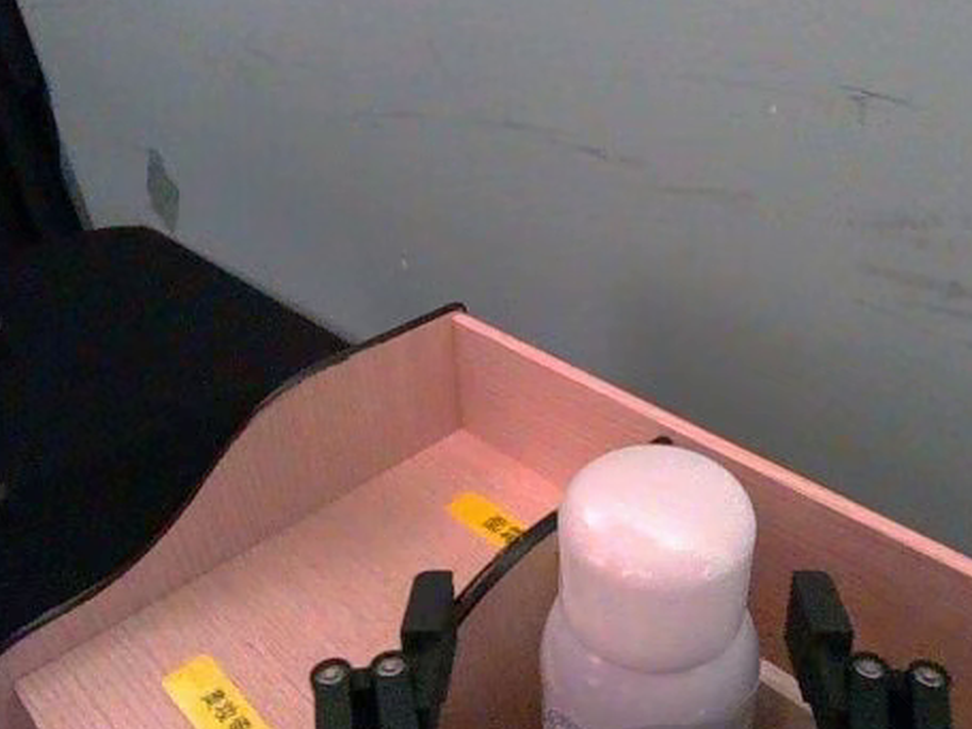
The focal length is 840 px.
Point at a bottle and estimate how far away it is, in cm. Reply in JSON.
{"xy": [646, 642], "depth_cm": 14.4}
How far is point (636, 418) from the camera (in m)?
0.271
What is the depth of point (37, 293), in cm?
64.9
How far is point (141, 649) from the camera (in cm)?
25.2
